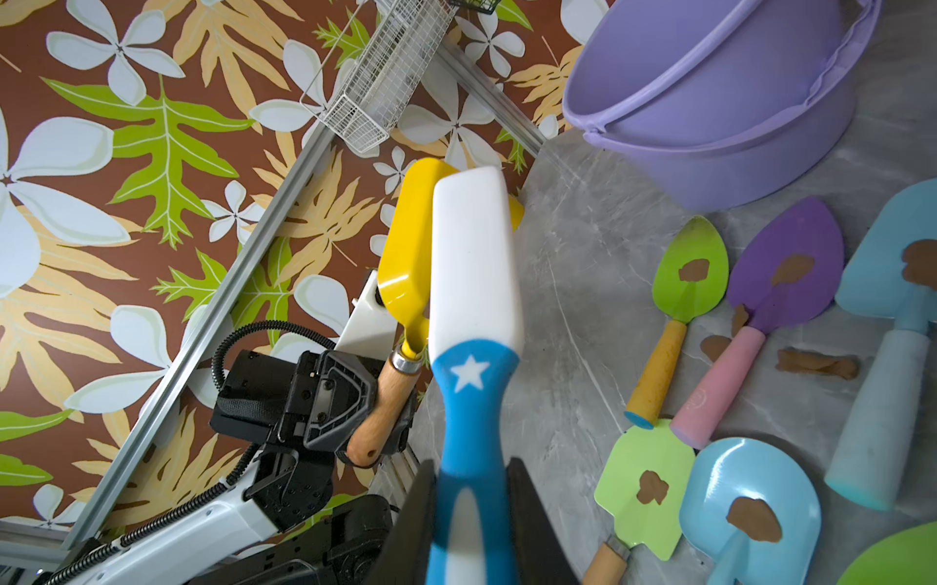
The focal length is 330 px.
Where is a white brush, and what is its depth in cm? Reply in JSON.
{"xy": [474, 264], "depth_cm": 12.6}
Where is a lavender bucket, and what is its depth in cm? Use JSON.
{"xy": [735, 101], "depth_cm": 24.6}
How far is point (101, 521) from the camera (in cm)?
50.4
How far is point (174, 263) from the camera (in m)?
0.537
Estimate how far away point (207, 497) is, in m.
0.308
